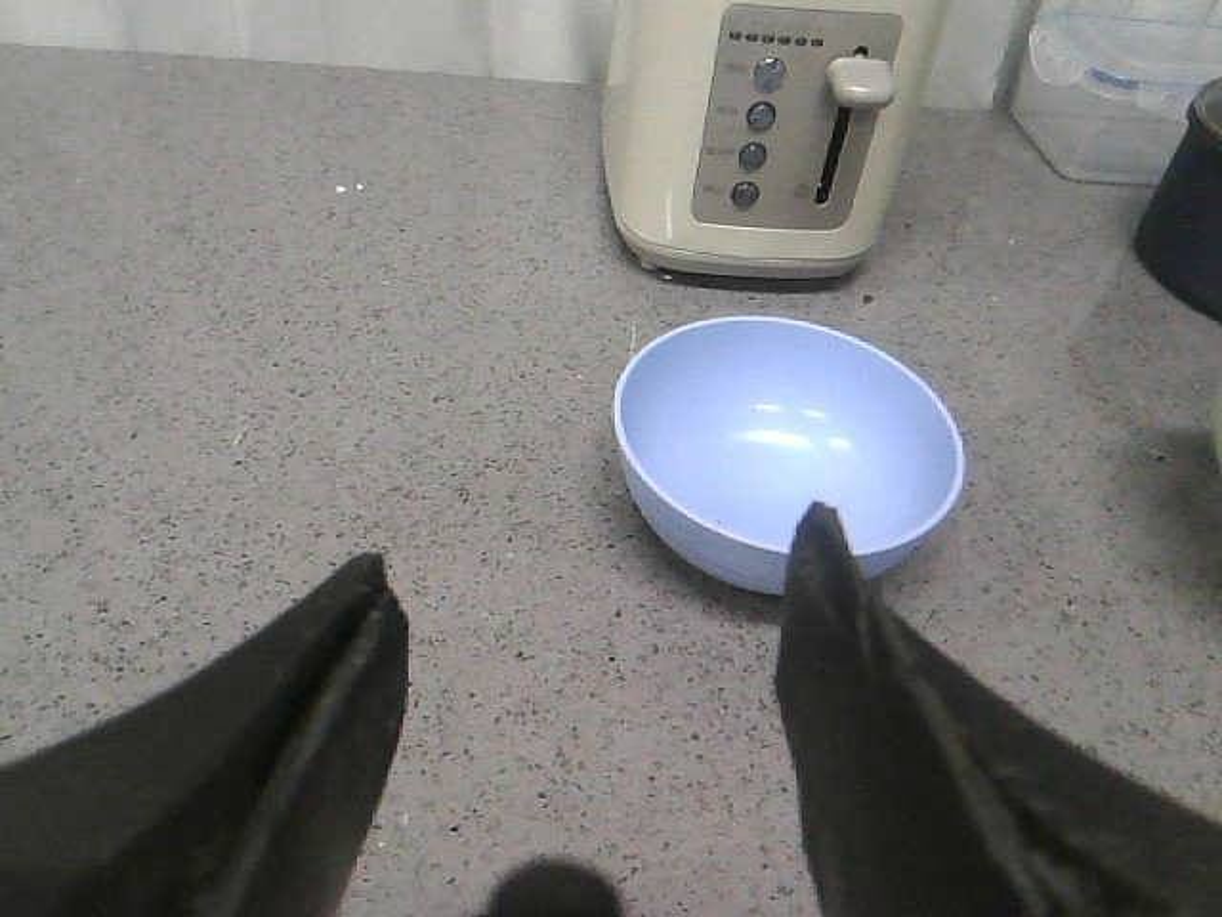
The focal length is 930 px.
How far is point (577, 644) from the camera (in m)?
0.343
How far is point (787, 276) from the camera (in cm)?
51.6
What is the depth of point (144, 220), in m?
0.530
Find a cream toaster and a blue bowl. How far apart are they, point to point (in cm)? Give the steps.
Cream toaster: pixel (757, 119), depth ≈ 44.9 cm
Blue bowl: pixel (749, 419), depth ≈ 42.2 cm
Offset in the image plane ≈ 14.3 cm
Depth offset = 44.9 - 42.2 = 2.7 cm
Distance = sqrt(offset in the image plane^2 + depth offset^2) = sqrt(14.3^2 + 2.7^2) = 14.6 cm
